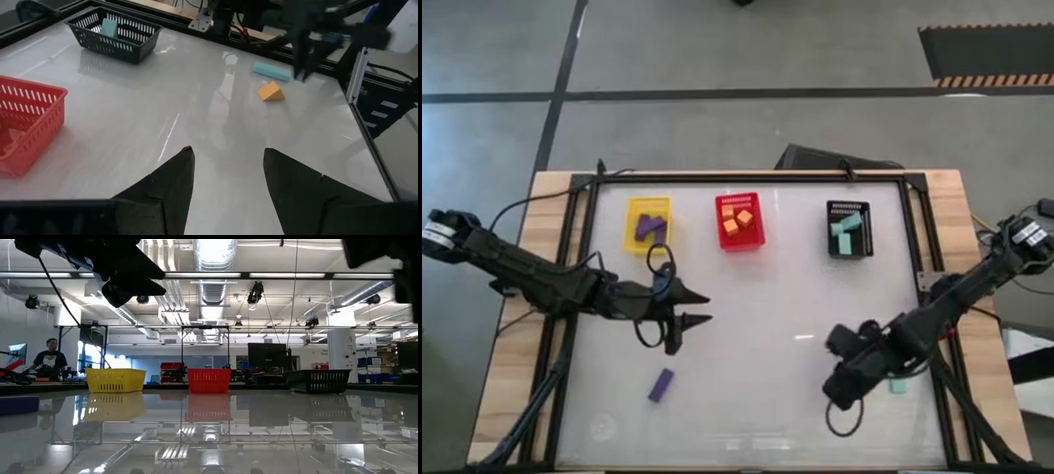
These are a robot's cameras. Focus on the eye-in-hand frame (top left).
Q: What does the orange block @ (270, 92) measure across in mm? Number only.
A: 45
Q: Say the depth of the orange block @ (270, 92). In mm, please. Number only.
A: 444
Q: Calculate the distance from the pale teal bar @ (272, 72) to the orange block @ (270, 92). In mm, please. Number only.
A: 88
